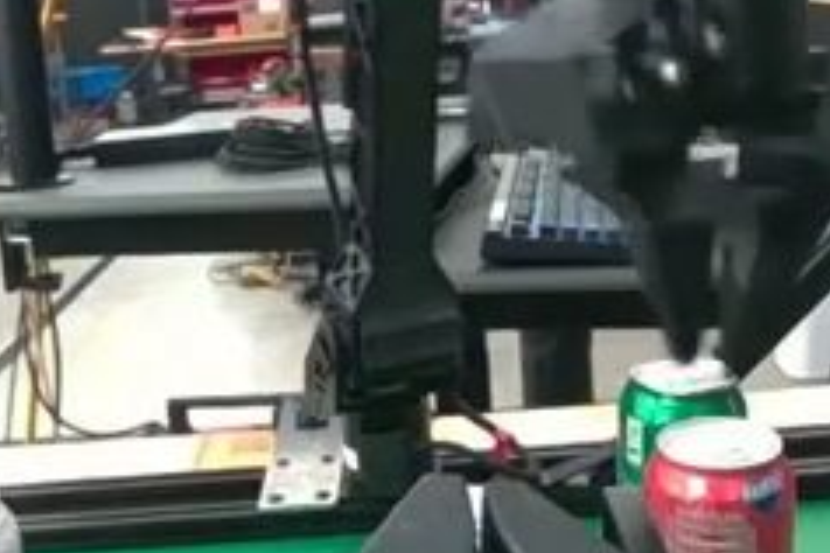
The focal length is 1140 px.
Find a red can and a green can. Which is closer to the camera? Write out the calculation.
Red can: pixel (723, 477), depth ≈ 48.5 cm
Green can: pixel (677, 390), depth ≈ 57.0 cm
Depths: 48.5 < 57.0
Answer: red can
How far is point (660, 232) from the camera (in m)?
0.381
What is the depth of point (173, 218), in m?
1.077
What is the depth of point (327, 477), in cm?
74.6
